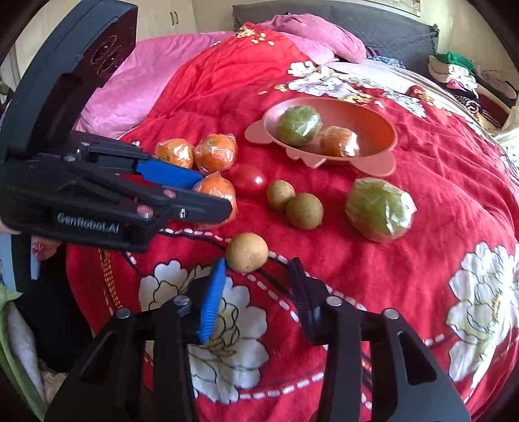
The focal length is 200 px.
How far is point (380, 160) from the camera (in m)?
0.148
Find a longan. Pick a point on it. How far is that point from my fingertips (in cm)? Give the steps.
Where the fingertips would meet: at (258, 268), depth: about 12.9 cm
Longan: at (247, 252), depth: about 11.8 cm
Forward = object depth - fingertip depth = 11.8 - 12.9 = -1.1 cm
Right of the fingertips: about -0.7 cm
Down from the fingertips: about -1.3 cm
Straight-line distance = sqrt(forward^2 + right^2 + down^2) = sqrt((-1.1)^2 + (-0.7)^2 + (-1.3)^2) = 1.8 cm
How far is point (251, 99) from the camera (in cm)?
27.9
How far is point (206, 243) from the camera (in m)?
0.139
